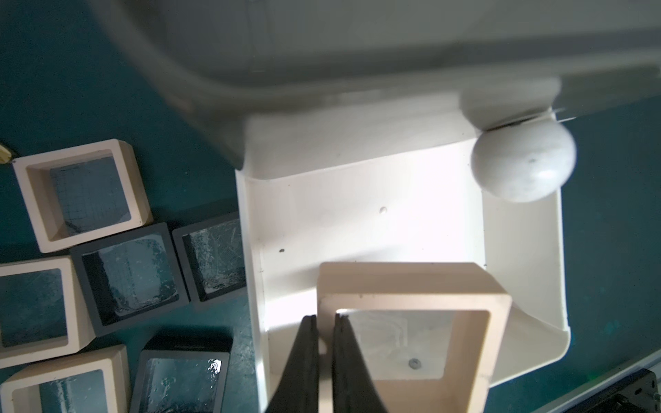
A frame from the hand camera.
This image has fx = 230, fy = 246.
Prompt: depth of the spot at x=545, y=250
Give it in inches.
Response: 6.0 inches

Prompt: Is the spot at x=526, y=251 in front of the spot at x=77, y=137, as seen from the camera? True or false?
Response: true

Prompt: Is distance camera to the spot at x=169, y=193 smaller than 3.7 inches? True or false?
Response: false

